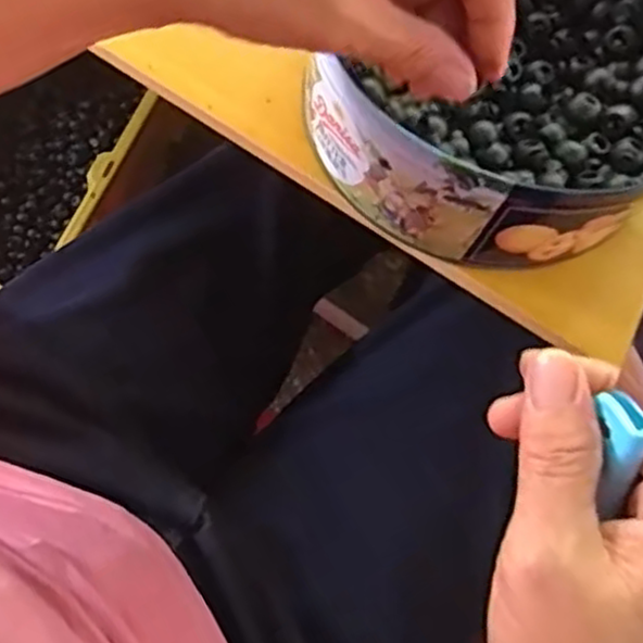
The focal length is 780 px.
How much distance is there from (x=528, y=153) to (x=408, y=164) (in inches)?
2.78

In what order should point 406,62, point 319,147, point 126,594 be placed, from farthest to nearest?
point 319,147, point 126,594, point 406,62

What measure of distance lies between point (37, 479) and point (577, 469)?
276 millimetres

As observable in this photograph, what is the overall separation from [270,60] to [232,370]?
20.4cm

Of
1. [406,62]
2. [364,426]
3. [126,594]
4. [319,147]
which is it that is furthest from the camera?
[364,426]

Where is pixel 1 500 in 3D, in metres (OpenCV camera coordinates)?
(-0.157, 0.087, 0.370)

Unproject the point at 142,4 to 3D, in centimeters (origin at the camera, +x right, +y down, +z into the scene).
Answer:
(-6.6, -11.6, 27.1)

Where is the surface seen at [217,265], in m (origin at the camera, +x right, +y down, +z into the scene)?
(-0.069, -0.037, 0.502)

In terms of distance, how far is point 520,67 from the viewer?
0.406 metres

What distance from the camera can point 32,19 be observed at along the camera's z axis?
268 mm

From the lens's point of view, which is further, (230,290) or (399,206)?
(230,290)

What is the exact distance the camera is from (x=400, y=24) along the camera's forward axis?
284mm

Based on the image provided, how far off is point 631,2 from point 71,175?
1.935ft

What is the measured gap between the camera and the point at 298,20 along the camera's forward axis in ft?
0.887

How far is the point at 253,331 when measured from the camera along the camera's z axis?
1.747ft

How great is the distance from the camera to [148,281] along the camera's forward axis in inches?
19.15

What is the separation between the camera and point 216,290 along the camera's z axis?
500mm

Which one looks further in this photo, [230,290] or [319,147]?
[230,290]

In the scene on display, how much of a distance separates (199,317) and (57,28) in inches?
9.65

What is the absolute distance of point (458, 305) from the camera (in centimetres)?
52.1

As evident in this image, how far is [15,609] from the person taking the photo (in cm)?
30.2

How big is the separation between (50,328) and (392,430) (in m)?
0.218
